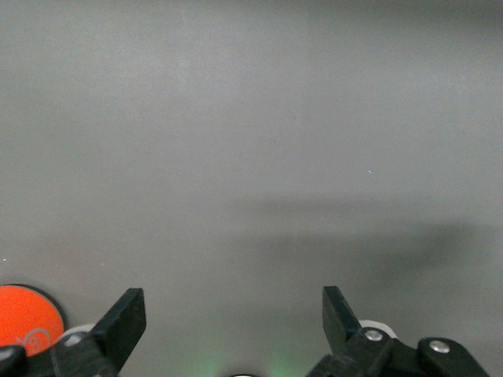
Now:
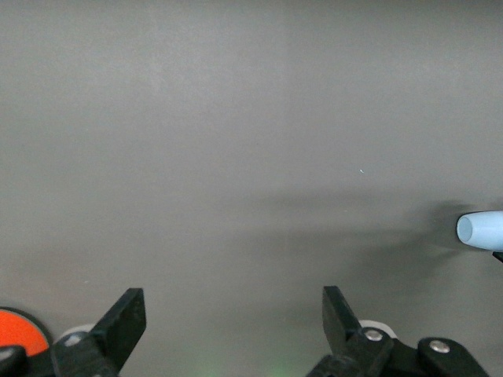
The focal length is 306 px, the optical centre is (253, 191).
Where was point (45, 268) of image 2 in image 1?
[64, 249]
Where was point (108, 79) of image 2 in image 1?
[138, 72]
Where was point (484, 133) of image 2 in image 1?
[485, 142]
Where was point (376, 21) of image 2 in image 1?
[392, 32]
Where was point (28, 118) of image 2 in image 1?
[59, 105]
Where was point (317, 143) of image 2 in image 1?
[330, 143]
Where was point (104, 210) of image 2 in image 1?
[125, 197]
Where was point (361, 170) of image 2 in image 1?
[370, 171]
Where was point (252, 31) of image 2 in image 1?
[276, 35]
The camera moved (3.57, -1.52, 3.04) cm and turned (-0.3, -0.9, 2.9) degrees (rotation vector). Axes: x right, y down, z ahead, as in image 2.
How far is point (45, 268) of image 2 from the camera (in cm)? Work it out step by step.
Same point in image 1: (64, 249)
Lens distortion: small
With the camera's turn undone = (64, 249) rotated by (0.3, 0.9, -2.9) degrees = (74, 256)
Shift in x = 74 - 45 = 29 px
Pixels from centre = 74 - 253 = -179 px
Depth = (focal length * move right - pixels from centre * move ahead) / shift = (306 * 3.57 - (-179) * 3.04) / 29 = (1092.42 - (-544.16)) / 29 = 1636.58 / 29 = 56.4 cm
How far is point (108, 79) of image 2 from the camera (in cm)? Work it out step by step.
Same point in image 1: (138, 72)
Lens distortion: small
With the camera's turn undone = (138, 72) rotated by (0.3, 0.9, -2.9) degrees = (137, 77)
Shift in x = 137 - 108 = 29 px
Pixels from centre = 137 - 253 = -116 px
Depth = (focal length * move right - pixels from centre * move ahead) / shift = (306 * 3.57 - (-116) * 3.04) / 29 = (1092.42 - (-352.64)) / 29 = 1445.06 / 29 = 49.8 cm
